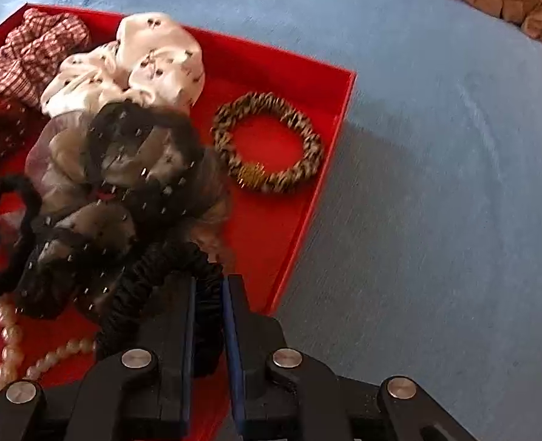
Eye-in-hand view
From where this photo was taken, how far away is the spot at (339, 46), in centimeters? 24.0
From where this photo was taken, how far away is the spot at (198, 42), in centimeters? 18.7
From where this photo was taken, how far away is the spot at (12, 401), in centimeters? 5.6
